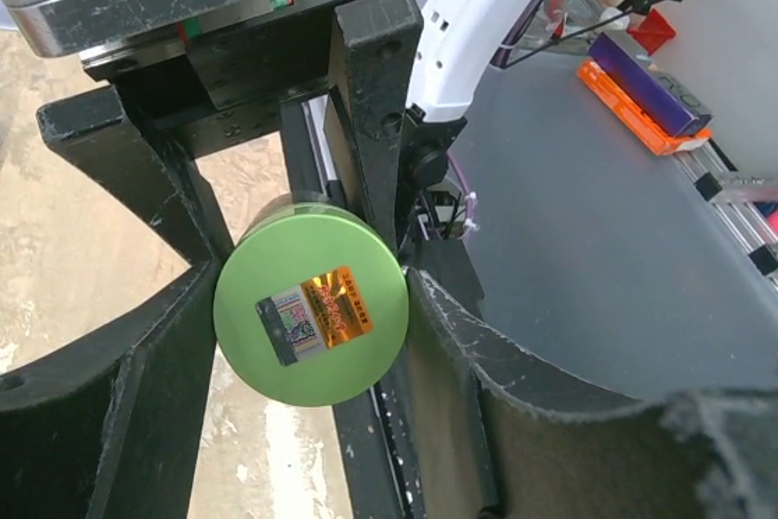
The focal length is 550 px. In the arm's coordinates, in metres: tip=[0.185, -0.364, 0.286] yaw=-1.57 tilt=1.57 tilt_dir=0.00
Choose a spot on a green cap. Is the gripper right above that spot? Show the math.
Green cap: pixel (311, 321)
Going straight down, the gripper lands at: (310, 278)
Error right in the image: about 0.000 m
Error up in the image: about -0.014 m
Image right, in the arm's axes = (cos(yaw), sin(yaw)) = (cos(-1.57), sin(-1.57)) = (0.001, -1.000)
Image up, in the arm's axes = (-sin(yaw), cos(yaw)) = (1.000, 0.001)
Move = error right * image right + error up * image up = 0.000 * (0.001, -1.000) + (-0.014) * (1.000, 0.001) = (-0.014, 0.000) m
Goal = tip + move = (0.185, -0.364) + (-0.014, 0.000) = (0.171, -0.364) m
Length of the move = sqrt((-0.014)^2 + 0.000^2) = 0.014 m
Lined up (within 0.02 m)? 0.014 < 0.02, so yes
